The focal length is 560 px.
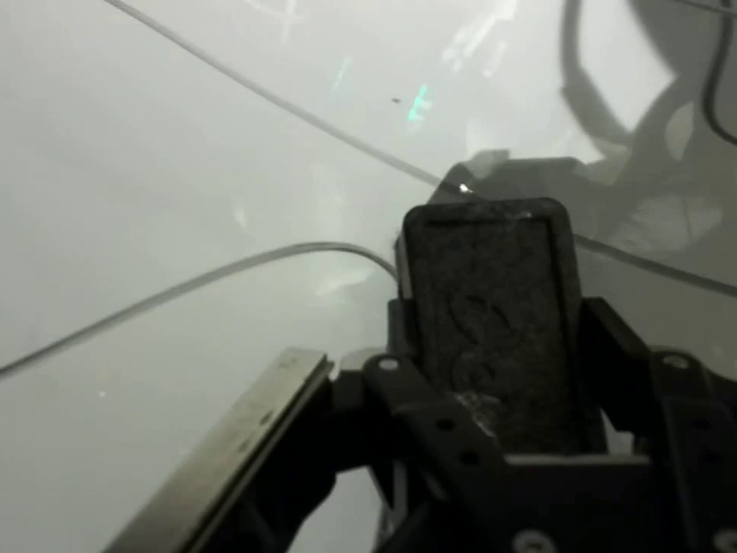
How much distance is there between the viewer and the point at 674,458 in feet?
0.281

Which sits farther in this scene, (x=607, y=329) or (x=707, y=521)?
(x=607, y=329)

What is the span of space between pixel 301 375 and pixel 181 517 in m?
0.038

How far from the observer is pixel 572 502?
8.5 cm

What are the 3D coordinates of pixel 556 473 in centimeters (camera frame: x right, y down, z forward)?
(3.1, 3.2, 9.1)

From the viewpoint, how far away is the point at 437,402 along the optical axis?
0.102 meters

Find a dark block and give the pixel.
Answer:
[495, 300]

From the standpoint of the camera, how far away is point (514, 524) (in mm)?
71

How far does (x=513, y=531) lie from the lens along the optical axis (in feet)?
0.231

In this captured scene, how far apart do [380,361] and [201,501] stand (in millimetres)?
50

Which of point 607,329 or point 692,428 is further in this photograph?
point 607,329

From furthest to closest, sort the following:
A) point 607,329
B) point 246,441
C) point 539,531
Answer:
point 607,329, point 246,441, point 539,531

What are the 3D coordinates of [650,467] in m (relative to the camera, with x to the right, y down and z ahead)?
(0.048, 0.033, 0.094)

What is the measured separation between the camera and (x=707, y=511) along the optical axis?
73 mm

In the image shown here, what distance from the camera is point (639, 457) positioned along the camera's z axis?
9.8 centimetres

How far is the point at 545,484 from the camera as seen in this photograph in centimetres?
8.6
